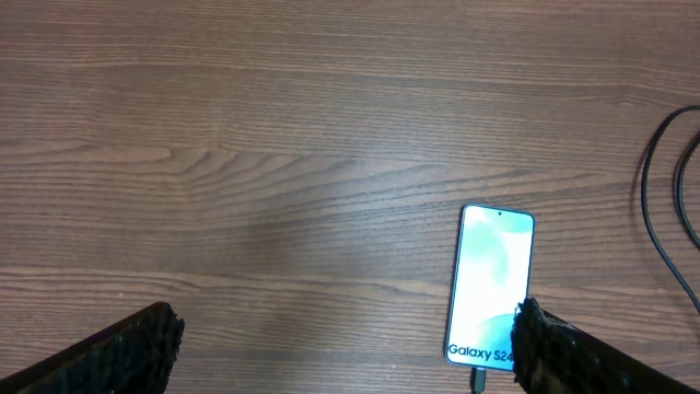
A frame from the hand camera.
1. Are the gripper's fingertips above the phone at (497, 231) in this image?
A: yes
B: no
B
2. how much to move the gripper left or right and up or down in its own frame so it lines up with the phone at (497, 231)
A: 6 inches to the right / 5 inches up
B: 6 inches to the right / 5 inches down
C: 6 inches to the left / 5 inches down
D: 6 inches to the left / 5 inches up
B
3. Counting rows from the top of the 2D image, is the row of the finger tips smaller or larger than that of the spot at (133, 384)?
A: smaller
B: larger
A
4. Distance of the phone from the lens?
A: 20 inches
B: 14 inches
B
